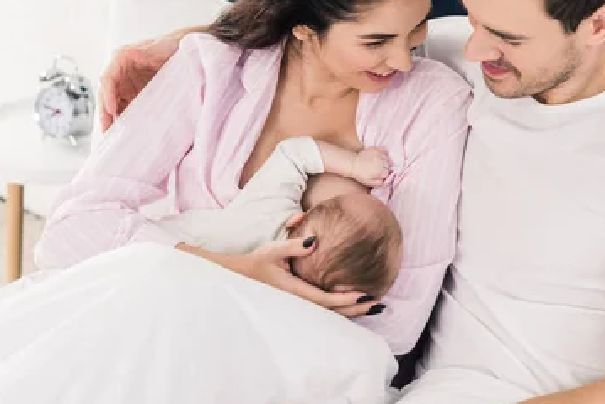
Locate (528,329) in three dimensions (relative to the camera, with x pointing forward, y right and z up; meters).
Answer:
(1.31, 0.29, -0.16)

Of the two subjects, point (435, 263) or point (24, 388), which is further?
point (435, 263)

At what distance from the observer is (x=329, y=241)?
135cm

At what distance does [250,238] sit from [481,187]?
1.11 feet

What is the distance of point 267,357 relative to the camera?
1.22m

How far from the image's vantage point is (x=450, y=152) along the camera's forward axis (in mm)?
1389

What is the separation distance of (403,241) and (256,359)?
297mm

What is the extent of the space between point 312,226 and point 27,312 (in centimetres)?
40

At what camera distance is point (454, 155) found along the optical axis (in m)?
1.39

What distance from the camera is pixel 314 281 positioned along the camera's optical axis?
4.49 ft

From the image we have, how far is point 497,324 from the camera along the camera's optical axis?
1343 millimetres

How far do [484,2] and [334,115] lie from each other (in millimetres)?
388

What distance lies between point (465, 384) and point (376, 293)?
0.55 ft

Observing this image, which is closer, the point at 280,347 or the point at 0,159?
the point at 280,347

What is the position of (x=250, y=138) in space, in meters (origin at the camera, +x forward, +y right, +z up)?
(1.50, -0.08, 0.09)

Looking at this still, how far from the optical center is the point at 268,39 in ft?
4.93

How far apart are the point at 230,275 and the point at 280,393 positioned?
162 mm

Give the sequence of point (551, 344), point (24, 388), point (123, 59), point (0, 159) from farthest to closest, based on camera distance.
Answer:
point (0, 159), point (123, 59), point (551, 344), point (24, 388)

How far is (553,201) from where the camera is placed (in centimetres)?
126

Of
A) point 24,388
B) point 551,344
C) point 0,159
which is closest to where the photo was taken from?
point 24,388

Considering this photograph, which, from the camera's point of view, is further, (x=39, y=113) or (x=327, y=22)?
(x=39, y=113)

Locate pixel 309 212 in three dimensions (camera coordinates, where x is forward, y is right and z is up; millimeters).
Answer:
(1385, 9, -15)

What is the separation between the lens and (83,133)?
203 centimetres
